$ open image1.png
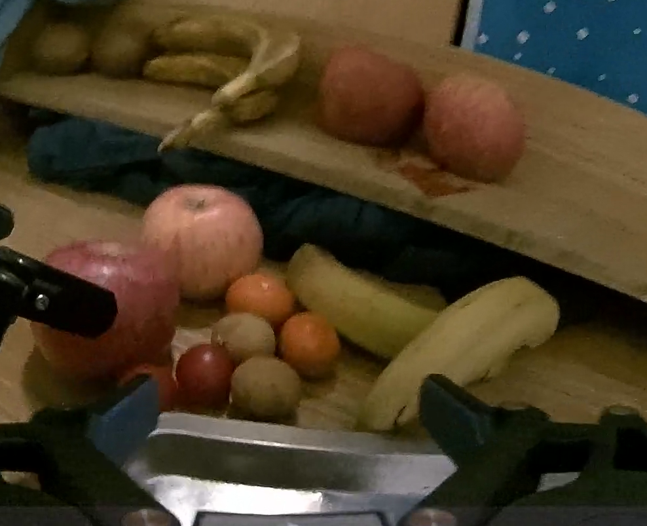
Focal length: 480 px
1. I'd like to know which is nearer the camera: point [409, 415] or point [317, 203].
Point [409, 415].
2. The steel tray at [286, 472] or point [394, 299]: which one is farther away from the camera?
Point [394, 299].
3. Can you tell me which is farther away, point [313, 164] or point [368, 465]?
Point [313, 164].
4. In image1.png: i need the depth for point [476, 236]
~24.9 cm.
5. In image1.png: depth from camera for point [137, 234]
~29.9 cm.
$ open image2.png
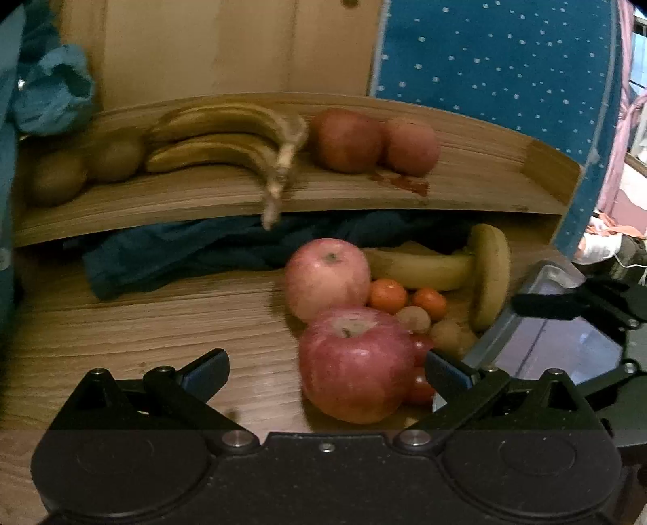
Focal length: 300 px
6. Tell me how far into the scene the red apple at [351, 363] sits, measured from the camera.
~14.0 cm.
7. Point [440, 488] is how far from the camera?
~4.3 cm.
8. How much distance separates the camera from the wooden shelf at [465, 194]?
~28.7 cm.
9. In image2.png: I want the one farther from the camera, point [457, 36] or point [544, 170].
Point [544, 170].
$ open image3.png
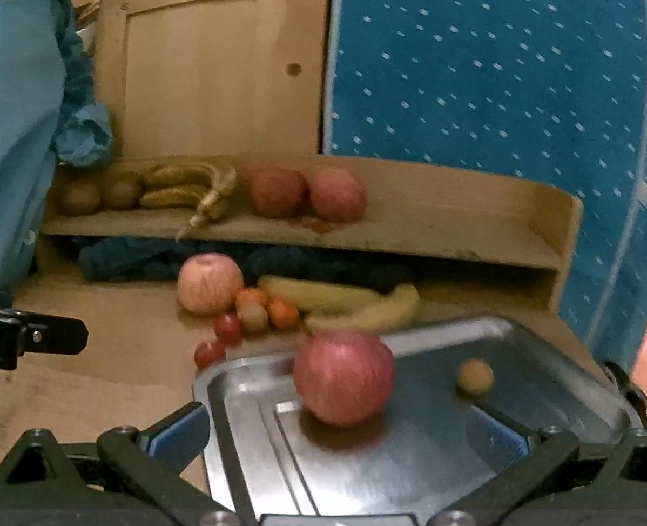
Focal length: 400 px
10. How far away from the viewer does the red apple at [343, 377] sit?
~23.0 cm.
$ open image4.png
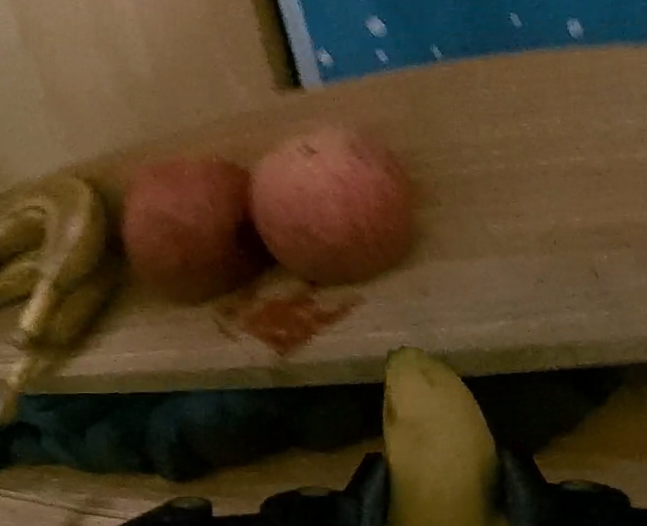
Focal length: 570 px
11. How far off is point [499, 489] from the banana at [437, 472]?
~1.8 cm.
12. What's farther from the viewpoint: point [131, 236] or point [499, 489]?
Point [131, 236].
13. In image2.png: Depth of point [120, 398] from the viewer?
~6.8 cm.
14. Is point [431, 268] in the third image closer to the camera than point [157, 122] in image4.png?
No.
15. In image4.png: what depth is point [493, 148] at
~24.7 cm.
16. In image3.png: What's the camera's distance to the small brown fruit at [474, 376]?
~27.5 cm.
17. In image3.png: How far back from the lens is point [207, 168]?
~46.4 cm.
